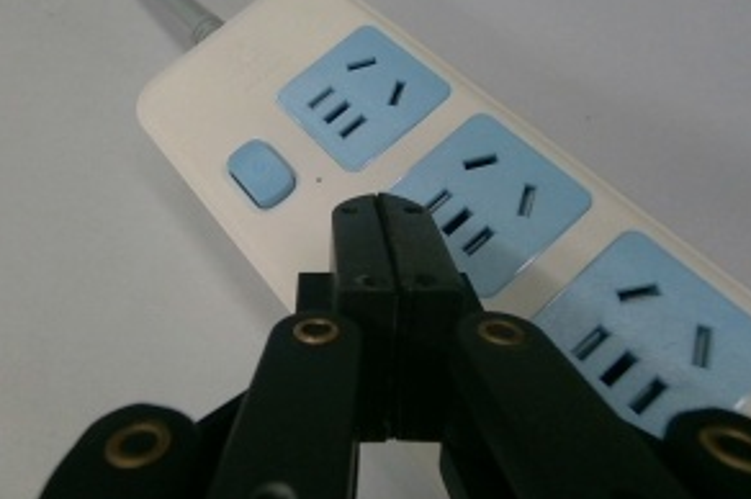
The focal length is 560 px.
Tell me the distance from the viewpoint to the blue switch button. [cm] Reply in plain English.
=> 14 cm or so.
